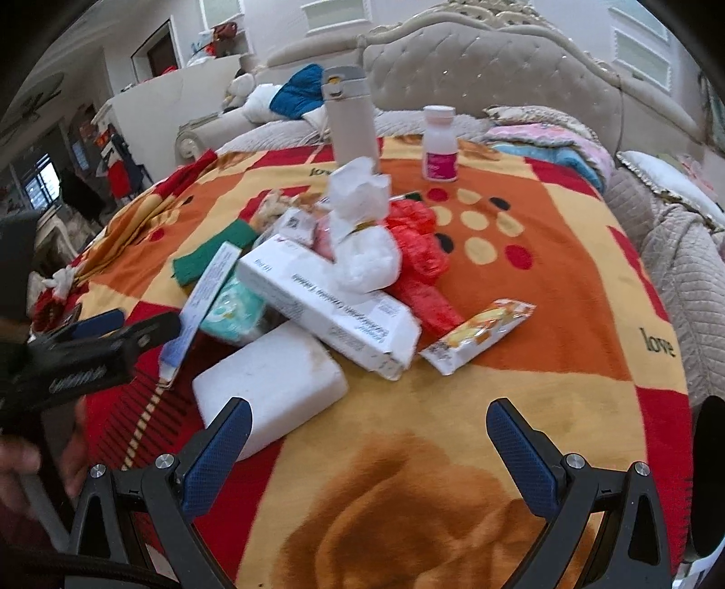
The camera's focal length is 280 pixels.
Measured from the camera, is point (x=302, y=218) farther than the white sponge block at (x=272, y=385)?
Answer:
yes
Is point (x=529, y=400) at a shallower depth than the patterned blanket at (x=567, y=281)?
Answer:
yes
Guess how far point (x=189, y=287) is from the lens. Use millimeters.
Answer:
Roughly 230 millimeters from the viewpoint.
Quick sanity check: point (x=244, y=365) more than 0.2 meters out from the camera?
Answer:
no
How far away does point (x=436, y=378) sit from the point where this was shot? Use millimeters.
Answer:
Estimated at 171 millimeters.
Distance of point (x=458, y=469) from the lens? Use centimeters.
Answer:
About 13.4 centimeters from the camera.
